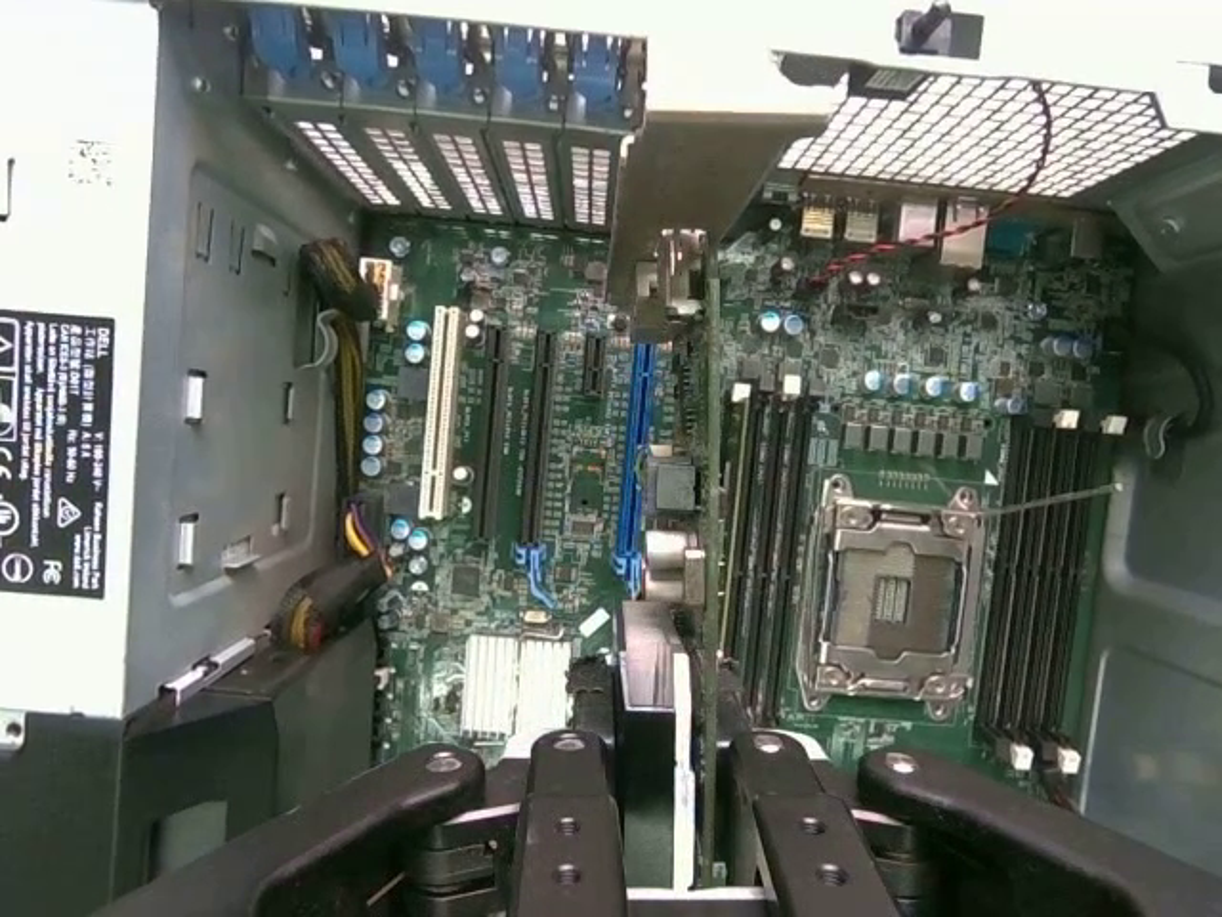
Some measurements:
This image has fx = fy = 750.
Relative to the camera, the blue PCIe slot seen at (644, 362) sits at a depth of 0.31 metres.
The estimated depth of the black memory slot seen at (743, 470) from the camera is 0.32 metres.
